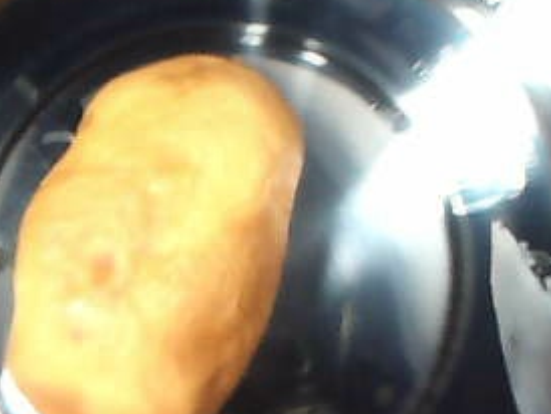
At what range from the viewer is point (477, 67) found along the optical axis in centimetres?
23.6

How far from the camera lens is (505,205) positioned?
0.247m

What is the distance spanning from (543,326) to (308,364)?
14.1cm

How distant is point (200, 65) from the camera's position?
204 millimetres

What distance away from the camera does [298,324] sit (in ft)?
0.850

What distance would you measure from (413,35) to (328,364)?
0.093 meters

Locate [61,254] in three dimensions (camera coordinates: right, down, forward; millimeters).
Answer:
(-43, 9, 186)

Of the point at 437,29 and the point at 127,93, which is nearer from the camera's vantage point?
the point at 127,93

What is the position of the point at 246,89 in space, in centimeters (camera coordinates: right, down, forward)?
(-0.6, -2.6, 20.0)

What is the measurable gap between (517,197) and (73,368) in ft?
0.407

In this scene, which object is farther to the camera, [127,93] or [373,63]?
[373,63]

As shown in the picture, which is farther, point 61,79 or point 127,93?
point 61,79

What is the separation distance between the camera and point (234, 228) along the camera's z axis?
189mm

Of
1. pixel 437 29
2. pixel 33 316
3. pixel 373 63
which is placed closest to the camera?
pixel 33 316

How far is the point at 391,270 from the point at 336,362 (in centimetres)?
3.0

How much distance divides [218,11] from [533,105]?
0.090m

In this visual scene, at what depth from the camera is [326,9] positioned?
0.247m

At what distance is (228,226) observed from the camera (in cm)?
18.9

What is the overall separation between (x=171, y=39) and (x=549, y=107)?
0.106m

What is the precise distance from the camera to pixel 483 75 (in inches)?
9.32

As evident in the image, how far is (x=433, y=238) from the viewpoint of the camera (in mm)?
264

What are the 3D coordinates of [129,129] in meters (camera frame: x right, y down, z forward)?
(-0.031, -0.017, 0.194)

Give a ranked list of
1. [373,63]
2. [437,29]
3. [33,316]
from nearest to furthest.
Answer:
[33,316] < [437,29] < [373,63]
